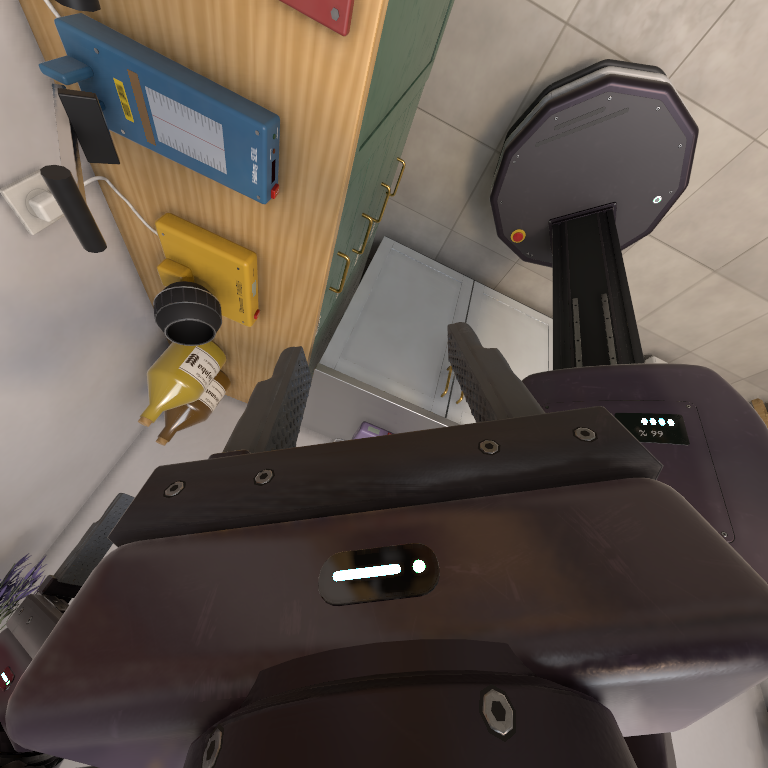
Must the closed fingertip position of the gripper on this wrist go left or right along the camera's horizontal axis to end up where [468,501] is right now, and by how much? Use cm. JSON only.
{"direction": "right", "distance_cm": 1.9}

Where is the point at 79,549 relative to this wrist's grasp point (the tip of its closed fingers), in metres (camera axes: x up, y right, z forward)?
(-0.159, -0.260, 0.117)

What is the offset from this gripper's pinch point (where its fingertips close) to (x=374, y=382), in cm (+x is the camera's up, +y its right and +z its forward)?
(-1.1, -2.8, 90.4)

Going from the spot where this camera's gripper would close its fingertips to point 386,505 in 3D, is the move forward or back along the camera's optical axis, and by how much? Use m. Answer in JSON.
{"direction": "back", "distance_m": 0.100}

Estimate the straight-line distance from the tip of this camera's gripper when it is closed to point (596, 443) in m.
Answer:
0.111

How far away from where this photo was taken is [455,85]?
1051 millimetres

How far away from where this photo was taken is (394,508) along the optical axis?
0.207ft

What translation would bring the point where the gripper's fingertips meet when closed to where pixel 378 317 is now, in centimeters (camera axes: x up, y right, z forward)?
(23.4, -1.7, 105.0)

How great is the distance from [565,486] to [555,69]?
139.4 centimetres

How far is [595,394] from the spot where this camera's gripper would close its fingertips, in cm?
39.2

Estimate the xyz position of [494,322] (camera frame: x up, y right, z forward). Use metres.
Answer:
(0.268, 0.481, 1.407)

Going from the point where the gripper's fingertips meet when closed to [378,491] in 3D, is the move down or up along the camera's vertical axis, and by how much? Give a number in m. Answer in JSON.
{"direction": "down", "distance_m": 0.038}

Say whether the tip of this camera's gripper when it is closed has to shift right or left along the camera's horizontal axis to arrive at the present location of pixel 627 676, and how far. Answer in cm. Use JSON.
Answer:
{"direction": "right", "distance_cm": 3.4}

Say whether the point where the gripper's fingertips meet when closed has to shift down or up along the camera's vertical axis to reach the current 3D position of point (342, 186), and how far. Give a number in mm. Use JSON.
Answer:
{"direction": "up", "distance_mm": 308}

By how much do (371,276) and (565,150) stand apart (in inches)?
28.23

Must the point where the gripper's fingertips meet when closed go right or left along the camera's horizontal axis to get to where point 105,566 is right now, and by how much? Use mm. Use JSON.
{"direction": "left", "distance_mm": 47}

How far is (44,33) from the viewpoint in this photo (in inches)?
18.68

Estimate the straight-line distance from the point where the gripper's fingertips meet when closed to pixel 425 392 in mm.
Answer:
967

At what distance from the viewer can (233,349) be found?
1.055 meters

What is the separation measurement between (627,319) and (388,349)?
0.685 metres
